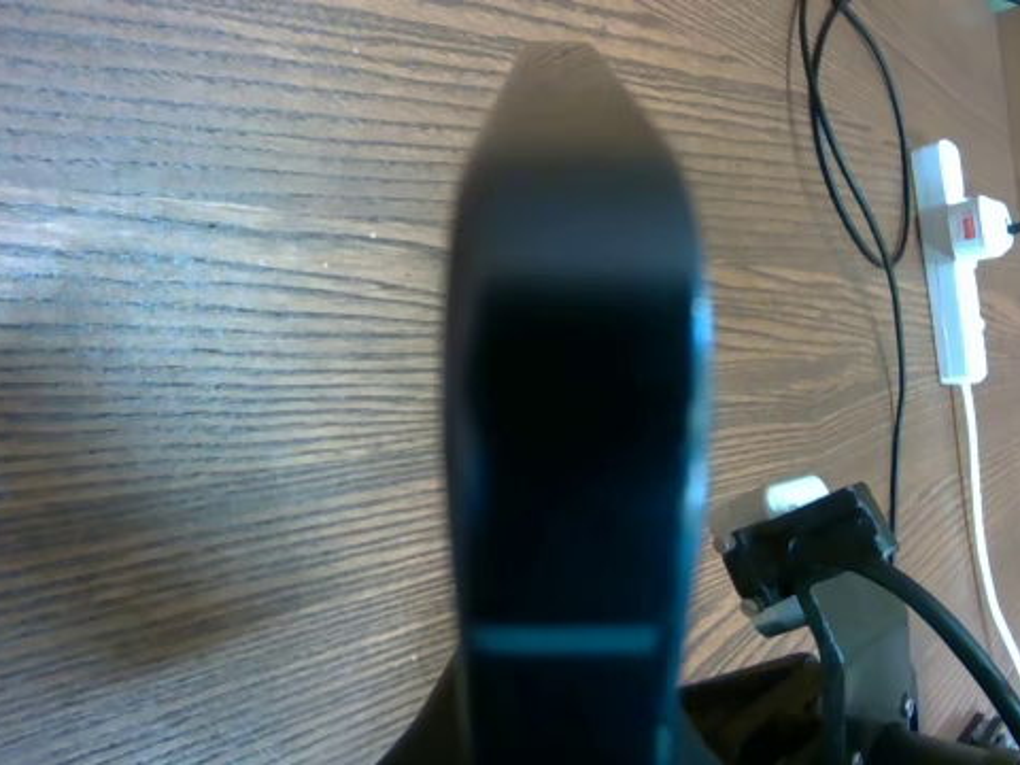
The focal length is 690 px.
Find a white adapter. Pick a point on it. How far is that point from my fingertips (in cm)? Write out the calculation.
Where the fingertips would meet: pixel (559, 629), depth: about 9.5 cm
White adapter: pixel (963, 222), depth: about 55.5 cm
Ahead = object depth - fingertip depth = 55.5 - 9.5 = 46.0 cm
Right of the fingertips: about 32.3 cm
Down from the fingertips: about -16.6 cm
Straight-line distance = sqrt(ahead^2 + right^2 + down^2) = sqrt(46.0^2 + 32.3^2 + (-16.6)^2) = 58.6 cm
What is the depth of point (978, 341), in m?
0.59
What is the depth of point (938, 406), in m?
0.58
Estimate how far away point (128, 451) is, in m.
0.16
